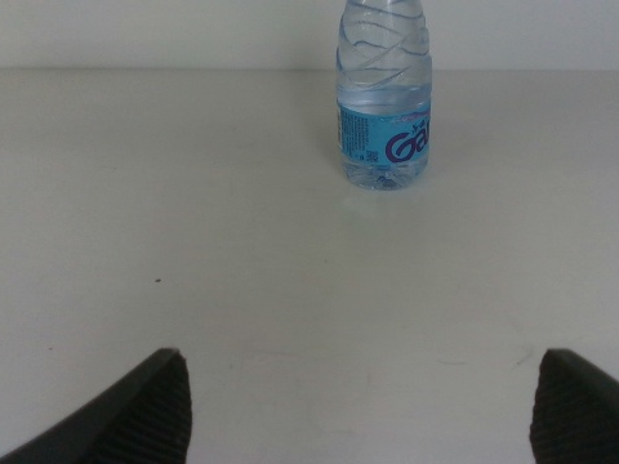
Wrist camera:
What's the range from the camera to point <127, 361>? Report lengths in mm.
310 mm or so.

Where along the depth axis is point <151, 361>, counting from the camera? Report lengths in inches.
Depth: 4.3 in.

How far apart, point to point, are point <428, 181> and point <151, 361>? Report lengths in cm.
My estimate is 34.9 cm.

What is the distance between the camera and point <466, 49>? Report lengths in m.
That's 0.592 m.

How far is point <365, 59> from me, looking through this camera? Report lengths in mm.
That's 378 mm.

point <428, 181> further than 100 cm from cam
no

